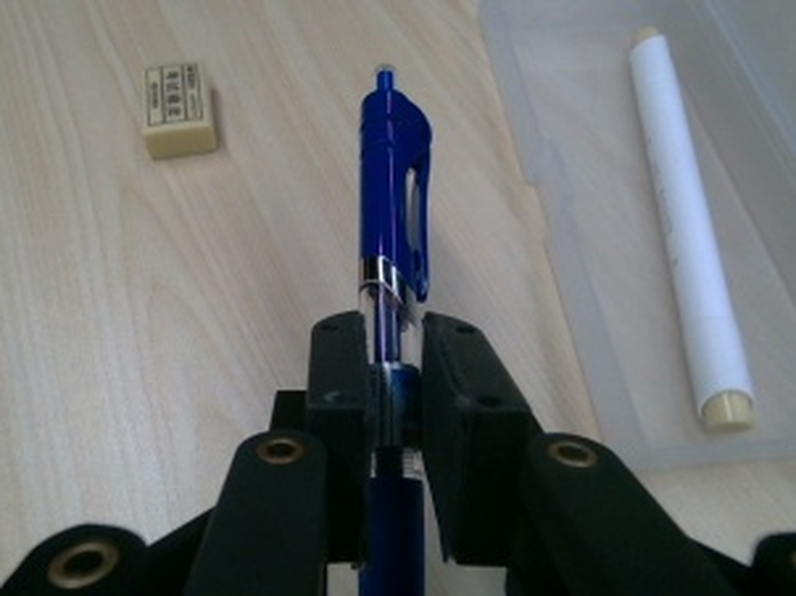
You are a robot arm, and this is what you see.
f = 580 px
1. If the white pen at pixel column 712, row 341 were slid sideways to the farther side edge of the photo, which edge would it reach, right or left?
Left.
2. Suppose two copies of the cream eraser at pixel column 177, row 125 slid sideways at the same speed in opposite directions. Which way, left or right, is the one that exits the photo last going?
Right.
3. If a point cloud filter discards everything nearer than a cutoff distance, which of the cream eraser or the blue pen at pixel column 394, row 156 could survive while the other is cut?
The cream eraser.
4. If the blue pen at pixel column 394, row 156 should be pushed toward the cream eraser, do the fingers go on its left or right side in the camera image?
Right.
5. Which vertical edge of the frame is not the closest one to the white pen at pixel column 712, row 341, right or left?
Left.
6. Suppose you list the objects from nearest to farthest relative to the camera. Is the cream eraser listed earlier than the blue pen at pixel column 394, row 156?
No.
